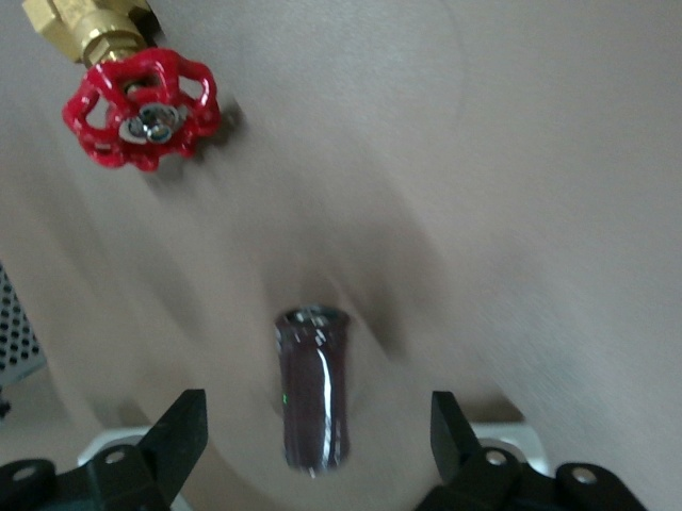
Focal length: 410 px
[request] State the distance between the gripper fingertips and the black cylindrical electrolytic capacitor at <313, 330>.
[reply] Roughly 1.4 inches.
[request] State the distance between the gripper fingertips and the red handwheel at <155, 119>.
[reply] Roughly 4.9 inches.
